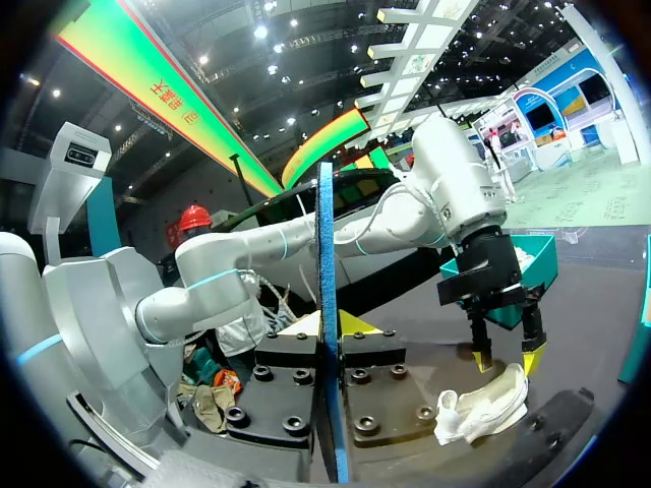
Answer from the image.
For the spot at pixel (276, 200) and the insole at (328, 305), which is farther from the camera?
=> The spot at pixel (276, 200).
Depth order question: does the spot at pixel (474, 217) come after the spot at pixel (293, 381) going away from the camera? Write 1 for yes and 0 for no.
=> 1
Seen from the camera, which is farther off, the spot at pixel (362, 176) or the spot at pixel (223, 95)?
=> The spot at pixel (223, 95).
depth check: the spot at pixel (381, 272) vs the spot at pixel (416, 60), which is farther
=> The spot at pixel (416, 60).
